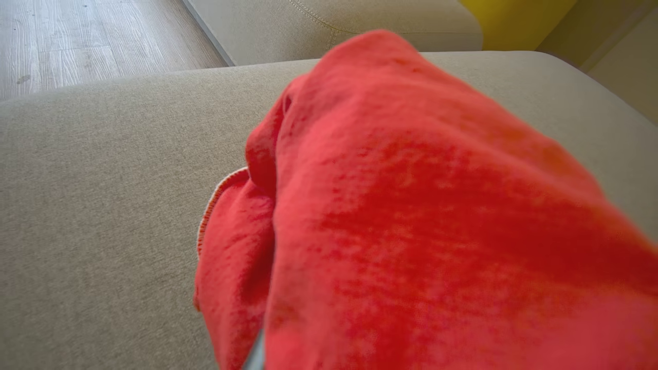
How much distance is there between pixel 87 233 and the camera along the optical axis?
13.7 centimetres

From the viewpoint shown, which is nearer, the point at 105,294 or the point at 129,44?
the point at 105,294

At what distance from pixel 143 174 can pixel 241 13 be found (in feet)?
1.982

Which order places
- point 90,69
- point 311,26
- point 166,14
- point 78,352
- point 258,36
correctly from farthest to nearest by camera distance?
point 166,14, point 90,69, point 258,36, point 311,26, point 78,352

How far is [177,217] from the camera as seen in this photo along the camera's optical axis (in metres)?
0.149

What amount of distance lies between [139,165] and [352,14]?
15.69 inches

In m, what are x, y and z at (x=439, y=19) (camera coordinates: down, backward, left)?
(-0.309, -0.470, -0.207)

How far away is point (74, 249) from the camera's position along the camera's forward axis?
0.131 meters

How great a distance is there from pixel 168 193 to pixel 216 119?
72 millimetres

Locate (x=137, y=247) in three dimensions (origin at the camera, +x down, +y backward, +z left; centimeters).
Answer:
(3.4, -13.5, 10.2)

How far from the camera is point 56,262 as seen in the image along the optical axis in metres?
0.127

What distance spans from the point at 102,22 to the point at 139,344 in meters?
1.159

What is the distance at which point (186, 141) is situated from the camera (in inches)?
7.15

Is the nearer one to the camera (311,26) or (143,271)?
(143,271)

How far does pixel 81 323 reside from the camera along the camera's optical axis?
11.4 cm

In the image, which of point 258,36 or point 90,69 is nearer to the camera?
point 258,36

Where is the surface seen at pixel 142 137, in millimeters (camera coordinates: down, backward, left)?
(-34, -179, 132)

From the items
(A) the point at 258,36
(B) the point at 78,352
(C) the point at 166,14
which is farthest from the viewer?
(C) the point at 166,14

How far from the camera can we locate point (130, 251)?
0.133 m

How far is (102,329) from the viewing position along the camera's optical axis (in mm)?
113

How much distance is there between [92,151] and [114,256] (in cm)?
8.2

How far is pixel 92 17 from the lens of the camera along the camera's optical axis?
0.825 metres

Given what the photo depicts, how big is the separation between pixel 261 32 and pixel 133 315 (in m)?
0.594
